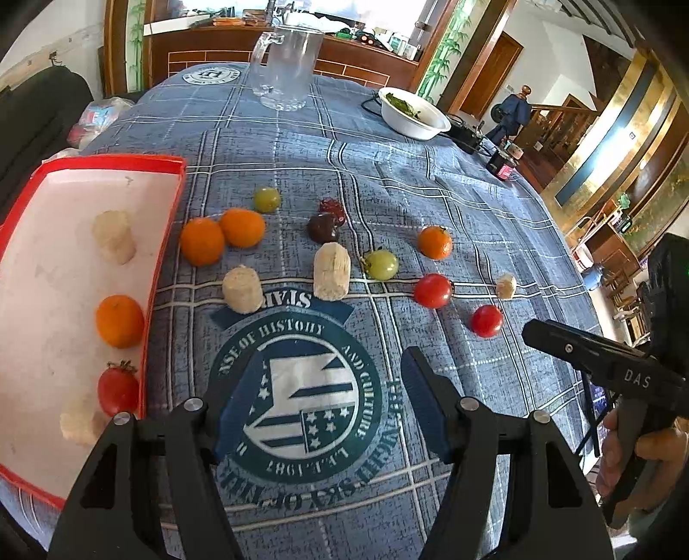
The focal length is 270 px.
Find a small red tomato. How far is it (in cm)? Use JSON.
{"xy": [434, 288], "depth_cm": 21.1}
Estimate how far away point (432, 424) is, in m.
0.071
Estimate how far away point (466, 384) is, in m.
0.193
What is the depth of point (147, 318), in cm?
13.1
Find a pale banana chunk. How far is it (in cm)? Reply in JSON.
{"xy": [331, 261], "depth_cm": 19.2}
